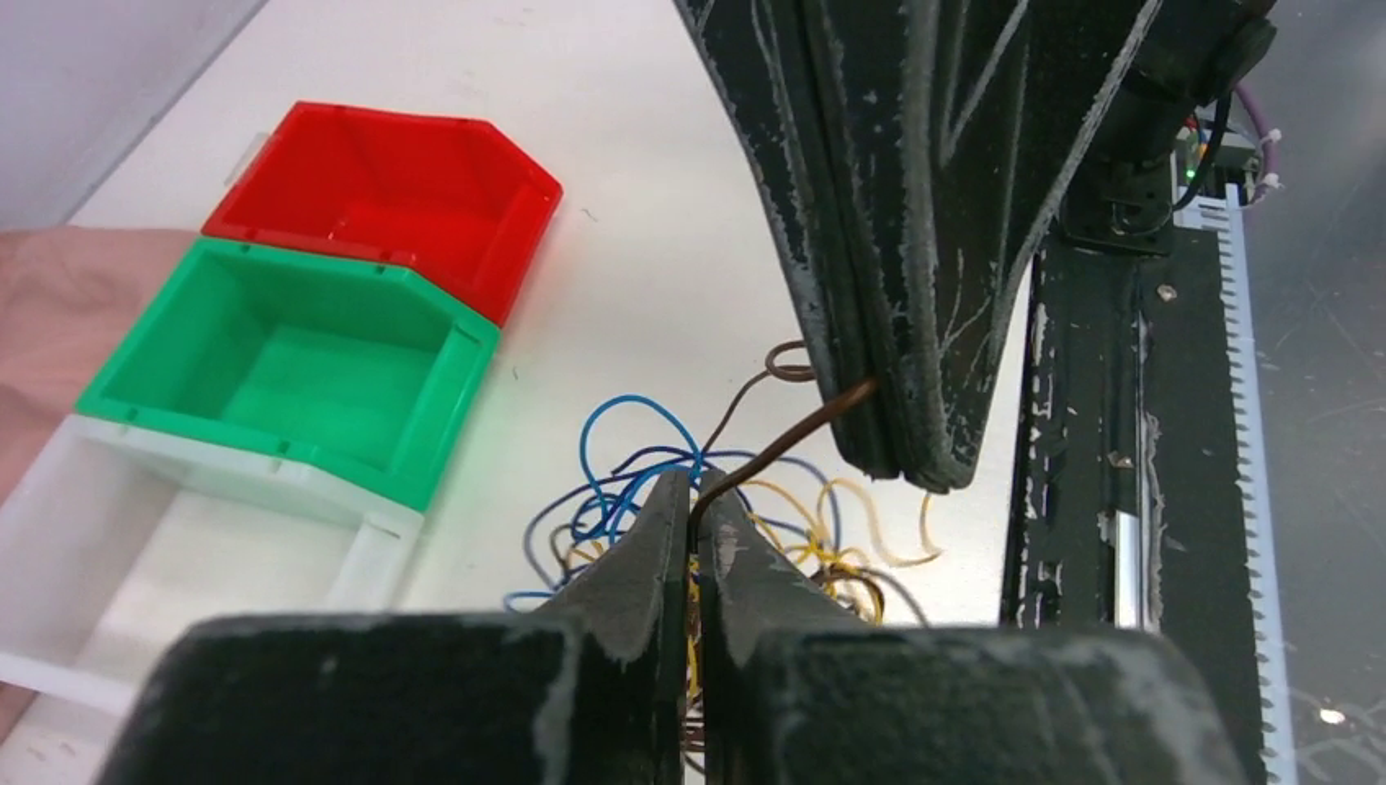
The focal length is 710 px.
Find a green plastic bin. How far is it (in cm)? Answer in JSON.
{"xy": [296, 355], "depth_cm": 46.4}
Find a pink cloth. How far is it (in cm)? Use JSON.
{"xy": [84, 277], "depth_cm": 47.5}
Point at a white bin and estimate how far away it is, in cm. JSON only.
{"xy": [165, 530], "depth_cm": 41.1}
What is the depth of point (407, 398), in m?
0.445
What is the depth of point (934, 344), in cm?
7.4
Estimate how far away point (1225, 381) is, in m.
0.419
